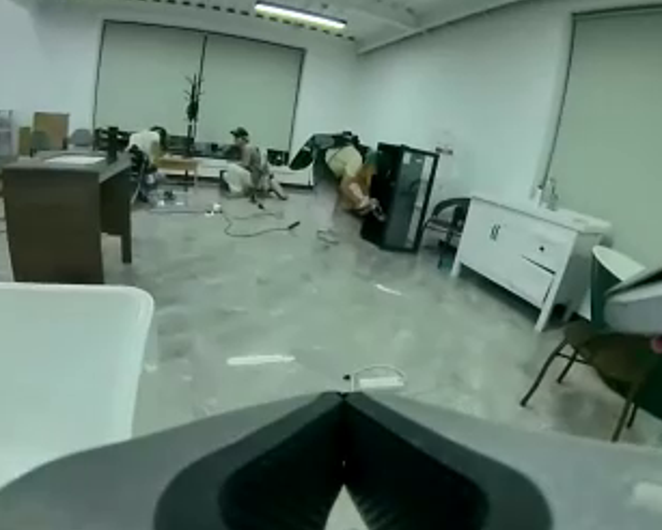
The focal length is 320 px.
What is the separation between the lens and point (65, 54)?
3.20m

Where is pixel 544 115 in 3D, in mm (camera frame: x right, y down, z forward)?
(1802, -1218, 2233)

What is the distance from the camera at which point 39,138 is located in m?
3.42

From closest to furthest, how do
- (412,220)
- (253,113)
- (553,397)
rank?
(553,397)
(412,220)
(253,113)

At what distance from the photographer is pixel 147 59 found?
3497 mm

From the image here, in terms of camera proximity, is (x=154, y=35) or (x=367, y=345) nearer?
(x=367, y=345)

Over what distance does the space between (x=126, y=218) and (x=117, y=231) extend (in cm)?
10.9

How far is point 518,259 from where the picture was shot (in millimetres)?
2129

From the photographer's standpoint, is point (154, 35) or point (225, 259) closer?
point (225, 259)

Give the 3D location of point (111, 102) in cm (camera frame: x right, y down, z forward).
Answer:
(-306.5, -217.3, 361.2)

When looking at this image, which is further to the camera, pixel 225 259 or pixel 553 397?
pixel 225 259

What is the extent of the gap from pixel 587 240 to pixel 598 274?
452 mm

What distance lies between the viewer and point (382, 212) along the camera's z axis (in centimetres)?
309.6

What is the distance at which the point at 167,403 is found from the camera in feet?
3.57

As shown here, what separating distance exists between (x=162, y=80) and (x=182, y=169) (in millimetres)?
1274

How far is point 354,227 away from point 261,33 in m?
3.06

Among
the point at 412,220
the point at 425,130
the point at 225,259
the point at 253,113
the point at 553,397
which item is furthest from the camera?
the point at 253,113

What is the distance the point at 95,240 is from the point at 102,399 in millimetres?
1006

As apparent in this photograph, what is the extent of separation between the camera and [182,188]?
4.41 metres

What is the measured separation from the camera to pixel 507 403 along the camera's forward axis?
4.360 feet

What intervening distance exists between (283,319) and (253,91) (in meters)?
3.73

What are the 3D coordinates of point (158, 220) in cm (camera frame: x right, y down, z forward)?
(-170.4, -40.8, 295.4)

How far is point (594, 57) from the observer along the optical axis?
5.957 ft
